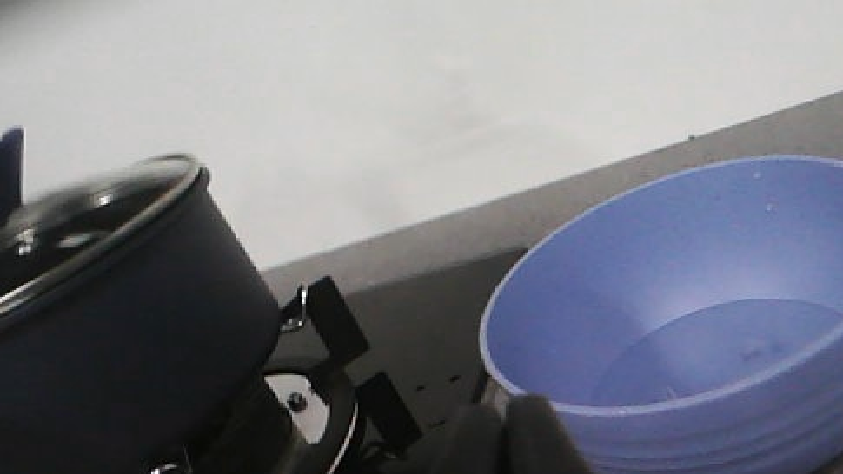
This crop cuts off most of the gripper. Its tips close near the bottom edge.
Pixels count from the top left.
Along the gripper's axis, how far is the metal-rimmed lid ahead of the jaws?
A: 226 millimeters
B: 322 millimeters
A
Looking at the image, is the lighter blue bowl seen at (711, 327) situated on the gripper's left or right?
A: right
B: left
A
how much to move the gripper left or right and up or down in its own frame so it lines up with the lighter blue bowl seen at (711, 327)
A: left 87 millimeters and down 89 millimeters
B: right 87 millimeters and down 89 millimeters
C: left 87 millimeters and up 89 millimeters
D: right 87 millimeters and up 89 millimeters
B
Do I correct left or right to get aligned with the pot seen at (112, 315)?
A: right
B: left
B
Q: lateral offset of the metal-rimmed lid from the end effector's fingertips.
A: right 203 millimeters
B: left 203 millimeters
B
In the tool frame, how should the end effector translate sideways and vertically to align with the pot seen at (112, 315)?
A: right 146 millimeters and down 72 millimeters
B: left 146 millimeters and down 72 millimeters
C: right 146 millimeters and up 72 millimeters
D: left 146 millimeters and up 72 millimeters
B
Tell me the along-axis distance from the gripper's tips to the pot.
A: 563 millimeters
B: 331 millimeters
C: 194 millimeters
C
